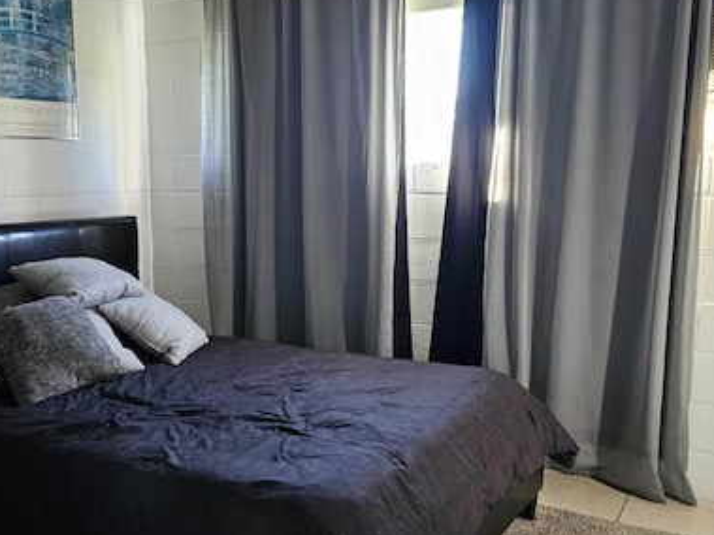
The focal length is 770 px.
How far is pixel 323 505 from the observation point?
1693 mm

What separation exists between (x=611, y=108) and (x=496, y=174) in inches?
19.5

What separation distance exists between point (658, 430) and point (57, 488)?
2.23 m

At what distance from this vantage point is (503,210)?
10.6ft

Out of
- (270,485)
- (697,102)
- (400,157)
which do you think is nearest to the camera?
(270,485)

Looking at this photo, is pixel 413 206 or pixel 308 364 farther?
pixel 413 206

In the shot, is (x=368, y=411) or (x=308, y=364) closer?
(x=368, y=411)

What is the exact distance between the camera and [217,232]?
3.85 m

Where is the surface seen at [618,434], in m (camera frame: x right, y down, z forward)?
(1.04, 0.67, 3.17)

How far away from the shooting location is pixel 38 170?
347 cm

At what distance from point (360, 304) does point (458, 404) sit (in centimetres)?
120

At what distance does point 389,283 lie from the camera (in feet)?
11.4

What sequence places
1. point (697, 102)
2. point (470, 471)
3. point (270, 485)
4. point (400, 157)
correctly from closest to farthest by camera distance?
point (270, 485) → point (470, 471) → point (697, 102) → point (400, 157)

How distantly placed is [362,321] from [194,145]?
4.39 ft

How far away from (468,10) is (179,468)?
2.29 metres

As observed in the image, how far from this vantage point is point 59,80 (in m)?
3.53

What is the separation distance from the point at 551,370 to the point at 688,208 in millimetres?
811

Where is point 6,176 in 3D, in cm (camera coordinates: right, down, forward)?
(-156, -41, 331)

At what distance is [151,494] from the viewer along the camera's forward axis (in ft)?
5.98

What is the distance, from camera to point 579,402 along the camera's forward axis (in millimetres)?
3184

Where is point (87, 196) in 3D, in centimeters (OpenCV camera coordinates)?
(-135, -35, 376)

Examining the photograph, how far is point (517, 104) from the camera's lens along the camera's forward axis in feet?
10.5

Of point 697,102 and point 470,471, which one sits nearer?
point 470,471
